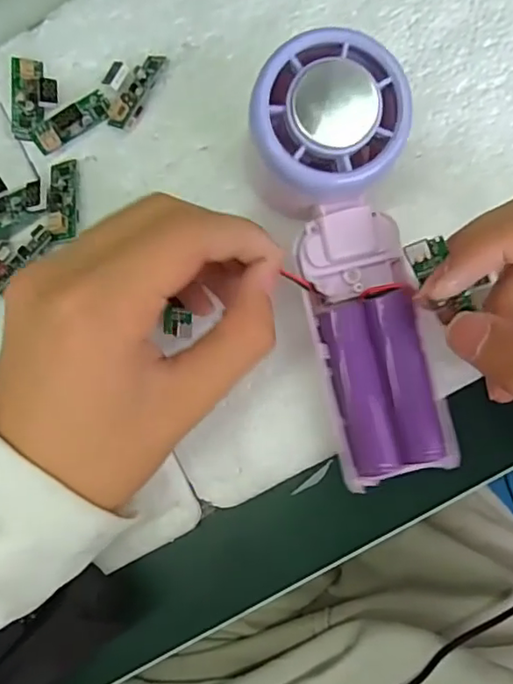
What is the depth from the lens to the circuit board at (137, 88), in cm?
26.7
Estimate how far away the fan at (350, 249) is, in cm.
22.1
